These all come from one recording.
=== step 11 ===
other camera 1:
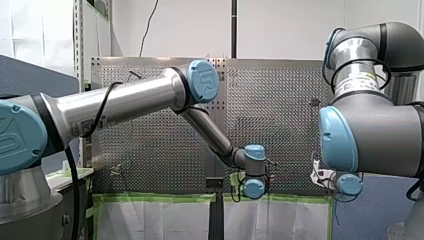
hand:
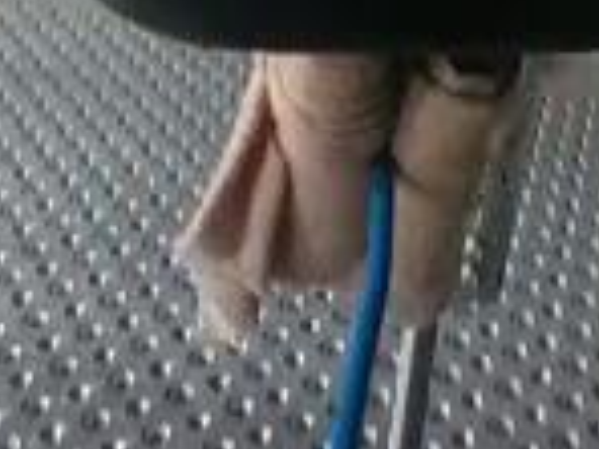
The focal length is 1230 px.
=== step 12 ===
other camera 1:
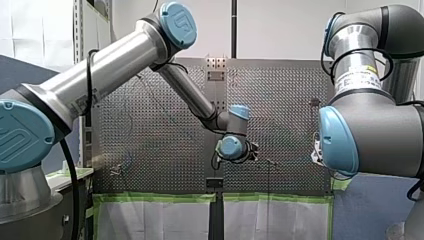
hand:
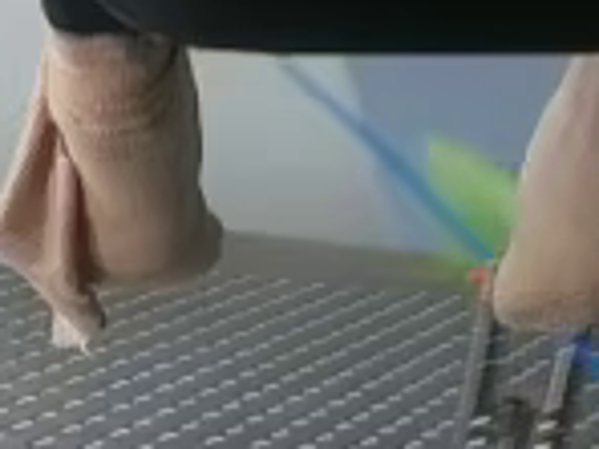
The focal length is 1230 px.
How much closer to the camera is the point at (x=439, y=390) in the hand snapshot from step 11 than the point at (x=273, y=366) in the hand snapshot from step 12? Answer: 19.4 cm
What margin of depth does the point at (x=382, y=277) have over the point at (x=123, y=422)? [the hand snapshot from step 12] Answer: roughly 19.1 cm
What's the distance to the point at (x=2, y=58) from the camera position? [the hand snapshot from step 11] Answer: roughly 59.7 cm
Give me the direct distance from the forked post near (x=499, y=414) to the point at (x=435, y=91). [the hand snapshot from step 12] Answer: roughly 69.1 cm
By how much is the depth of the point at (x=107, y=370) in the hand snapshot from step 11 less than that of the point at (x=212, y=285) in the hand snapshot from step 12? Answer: 26.2 cm
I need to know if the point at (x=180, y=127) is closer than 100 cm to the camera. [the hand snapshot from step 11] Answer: yep
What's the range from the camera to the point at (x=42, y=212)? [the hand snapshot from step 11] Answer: roughly 48.2 cm
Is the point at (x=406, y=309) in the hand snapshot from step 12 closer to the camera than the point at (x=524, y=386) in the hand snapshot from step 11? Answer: nope
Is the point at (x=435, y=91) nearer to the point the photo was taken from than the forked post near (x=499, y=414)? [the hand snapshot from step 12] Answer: nope
